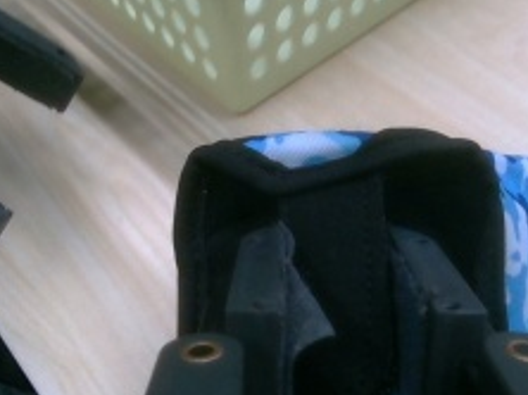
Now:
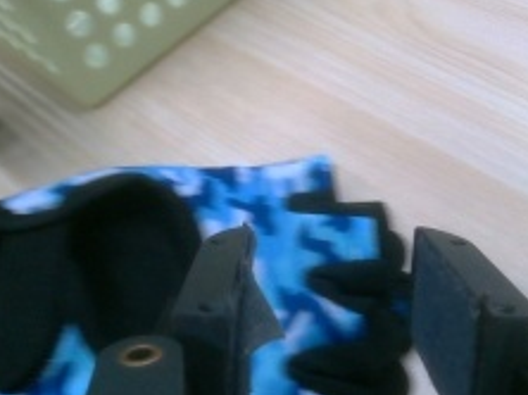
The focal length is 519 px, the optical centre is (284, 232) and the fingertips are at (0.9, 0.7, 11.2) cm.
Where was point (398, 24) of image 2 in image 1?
out of view
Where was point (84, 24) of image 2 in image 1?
[259, 38]
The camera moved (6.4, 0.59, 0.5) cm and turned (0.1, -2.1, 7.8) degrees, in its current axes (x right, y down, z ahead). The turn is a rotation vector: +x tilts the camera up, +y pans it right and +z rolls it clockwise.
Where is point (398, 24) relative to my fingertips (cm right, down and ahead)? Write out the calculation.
In image 1: out of view, so can't triangulate
Depth by eye ≈ 22.6 cm
Right of the camera = (x - centre x) × depth / focal length = (398 - 284) × 22.6 / 519 = 5.0 cm
Down from the camera = (y - centre y) × depth / focal length = (24 - 232) × 22.6 / 519 = -9.1 cm
Offset = (right, down, depth) - fingertips = (5.0, -9.1, 22.6) - (0.9, 0.7, 11.2) = (4.1, -9.8, 11.4) cm
Between the fingers? no
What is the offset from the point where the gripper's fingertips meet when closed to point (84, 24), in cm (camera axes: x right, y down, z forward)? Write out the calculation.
In image 1: (259, 38)
Lens distortion: small
Corrected for the turn = (259, 38) rotated by (-0.1, 2.1, -7.8) degrees = (252, 43)
Parallax in x = 252 - 84 = 168 px
Pixels from centre = 252 - 284 = -32 px
Depth = (focal length × move right - pixels from centre × move ahead) / parallax = (519 × 6.4 - (-32) × 0.5) / 168 = (3321.6 - (-16)) / 168 = 3337.6 / 168 = 19.9 cm
Right of the camera = (x - centre x) × depth / focal length = (84 - 284) × 19.9 / 519 = -7.7 cm
Down from the camera = (y - centre y) × depth / focal length = (24 - 232) × 19.9 / 519 = -8.0 cm
Offset = (right, down, depth) - fingertips = (-7.7, -8.0, 19.9) - (0.9, 0.7, 11.2) = (-8.6, -8.7, 8.7) cm
Between the fingers? no
